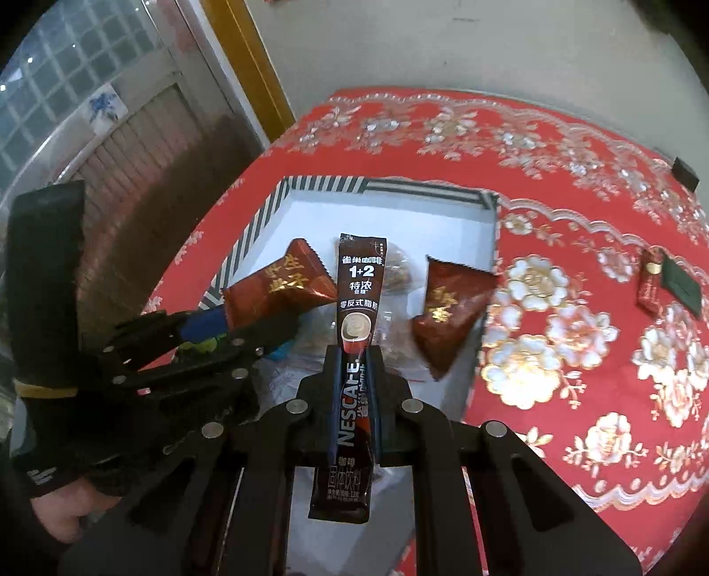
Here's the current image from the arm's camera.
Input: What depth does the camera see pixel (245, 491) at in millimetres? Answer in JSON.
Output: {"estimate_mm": 45}
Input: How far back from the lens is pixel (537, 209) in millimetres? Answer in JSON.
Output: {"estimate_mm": 225}
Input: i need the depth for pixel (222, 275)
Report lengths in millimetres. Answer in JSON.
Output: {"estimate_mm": 236}
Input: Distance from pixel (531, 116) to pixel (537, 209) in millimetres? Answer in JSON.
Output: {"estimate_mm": 255}
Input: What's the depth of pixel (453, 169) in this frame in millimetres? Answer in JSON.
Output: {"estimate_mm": 278}
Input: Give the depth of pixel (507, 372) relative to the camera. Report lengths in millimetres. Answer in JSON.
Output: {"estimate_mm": 166}
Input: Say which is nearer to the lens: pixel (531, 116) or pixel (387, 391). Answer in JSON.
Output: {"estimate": "pixel (387, 391)"}
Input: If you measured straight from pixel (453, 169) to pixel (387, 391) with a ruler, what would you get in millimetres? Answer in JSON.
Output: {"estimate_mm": 278}
